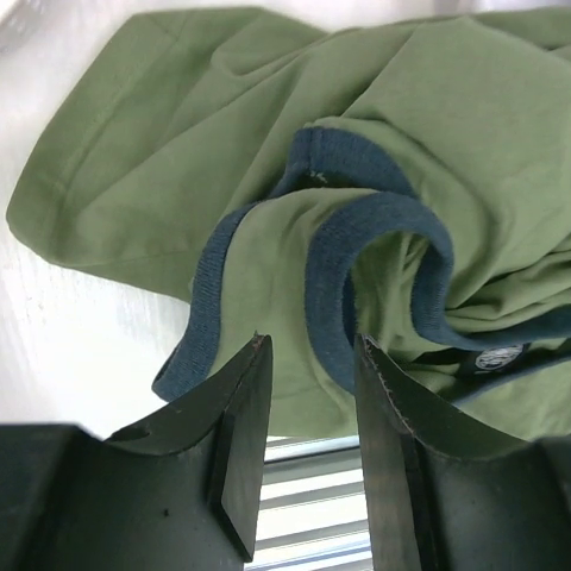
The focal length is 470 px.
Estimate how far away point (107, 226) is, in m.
0.223
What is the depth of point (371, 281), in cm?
19.4
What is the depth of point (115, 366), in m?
0.259
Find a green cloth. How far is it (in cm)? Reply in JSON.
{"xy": [528, 125], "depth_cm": 17.5}
